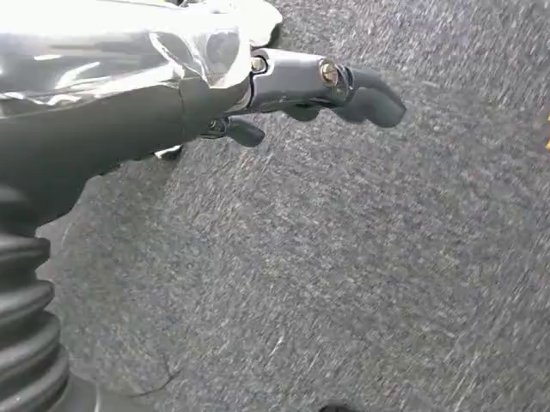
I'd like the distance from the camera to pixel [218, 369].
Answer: 0.68 m
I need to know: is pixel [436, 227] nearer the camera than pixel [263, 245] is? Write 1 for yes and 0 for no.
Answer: 1
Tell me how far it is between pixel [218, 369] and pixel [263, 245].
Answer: 0.24 m
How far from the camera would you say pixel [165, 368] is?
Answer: 0.74 m
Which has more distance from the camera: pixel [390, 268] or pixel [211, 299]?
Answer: Pixel [211, 299]
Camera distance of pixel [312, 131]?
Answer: 0.67 m
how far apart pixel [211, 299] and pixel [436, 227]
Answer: 0.43 m
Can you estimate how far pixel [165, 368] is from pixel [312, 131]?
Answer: 0.54 m
